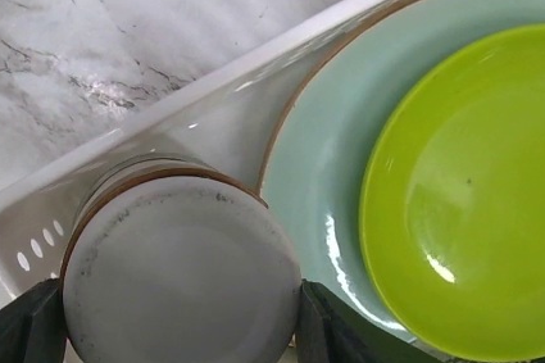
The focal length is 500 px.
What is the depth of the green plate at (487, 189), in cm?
22.4
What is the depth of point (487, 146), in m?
0.22
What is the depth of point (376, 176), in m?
0.22
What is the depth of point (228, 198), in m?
0.13
